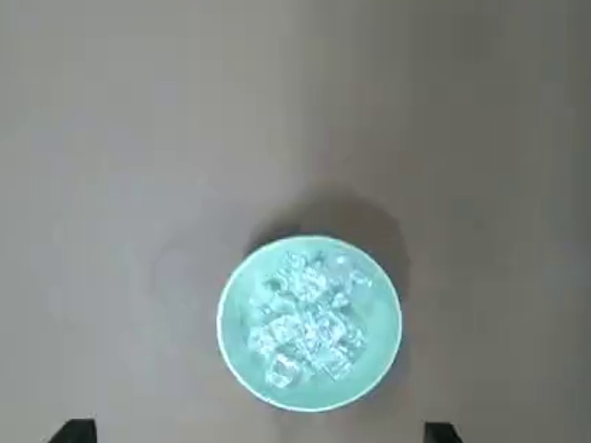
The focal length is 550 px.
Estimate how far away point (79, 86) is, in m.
0.424
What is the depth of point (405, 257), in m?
0.448
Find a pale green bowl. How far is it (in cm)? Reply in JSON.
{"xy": [378, 306], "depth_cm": 42.1}
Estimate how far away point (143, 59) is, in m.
0.420
